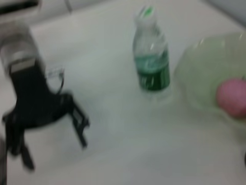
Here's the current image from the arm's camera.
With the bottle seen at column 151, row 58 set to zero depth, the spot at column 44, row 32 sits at 33.1 cm.
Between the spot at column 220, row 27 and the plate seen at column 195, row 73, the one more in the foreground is the plate seen at column 195, row 73.
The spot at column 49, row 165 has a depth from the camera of 39.3 cm.
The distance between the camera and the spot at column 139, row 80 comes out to 42.8 cm.
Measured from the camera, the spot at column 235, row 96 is 35.9 cm away.
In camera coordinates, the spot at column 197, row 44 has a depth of 45.5 cm.
